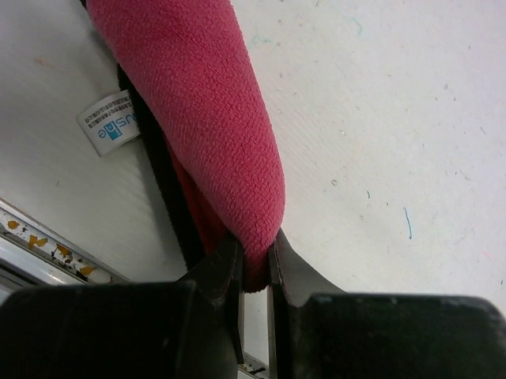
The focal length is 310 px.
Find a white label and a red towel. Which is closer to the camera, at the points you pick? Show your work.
White label: at (107, 122), depth ~ 14.1 cm
Red towel: at (179, 50), depth ~ 12.1 cm
Comparison: 12.1 < 14.1
Closer to the camera: red towel
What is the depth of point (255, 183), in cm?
12.0
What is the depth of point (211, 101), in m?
0.121
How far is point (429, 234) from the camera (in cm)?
24.2
